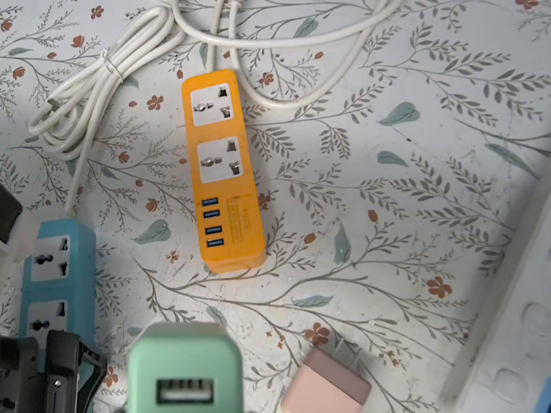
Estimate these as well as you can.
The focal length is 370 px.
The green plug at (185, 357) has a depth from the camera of 77 millimeters.
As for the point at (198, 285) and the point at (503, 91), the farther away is the point at (503, 91).
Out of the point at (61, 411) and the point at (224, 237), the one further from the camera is the point at (224, 237).
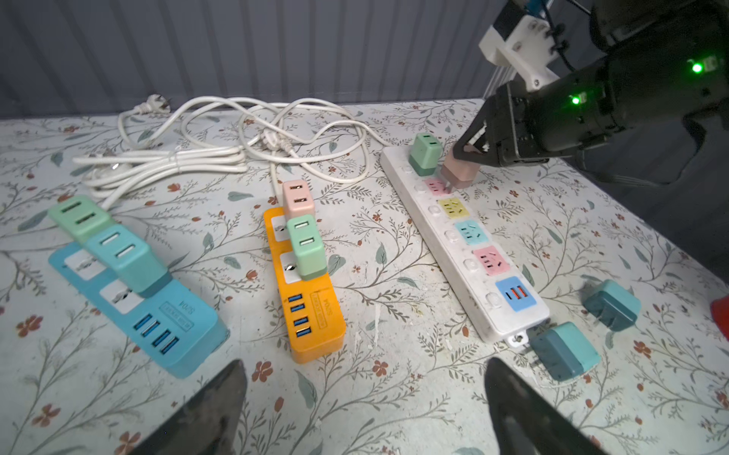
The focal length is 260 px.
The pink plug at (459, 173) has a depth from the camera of 330 millimeters.
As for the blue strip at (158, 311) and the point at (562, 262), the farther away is the point at (562, 262).
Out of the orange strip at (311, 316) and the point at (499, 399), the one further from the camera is the orange strip at (311, 316).
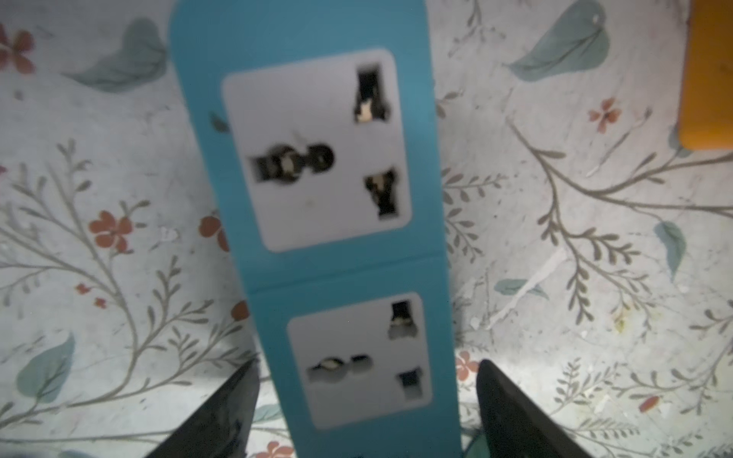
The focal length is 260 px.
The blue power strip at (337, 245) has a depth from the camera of 59 millimeters.
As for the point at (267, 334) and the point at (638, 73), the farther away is the point at (638, 73).
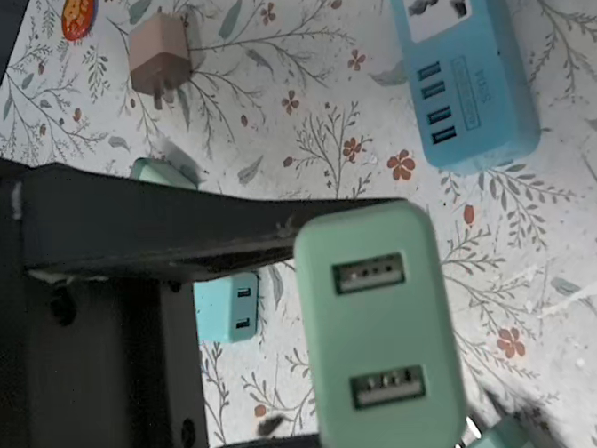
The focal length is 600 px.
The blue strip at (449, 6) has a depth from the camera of 277 millimeters.
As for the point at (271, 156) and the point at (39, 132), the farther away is the point at (39, 132).
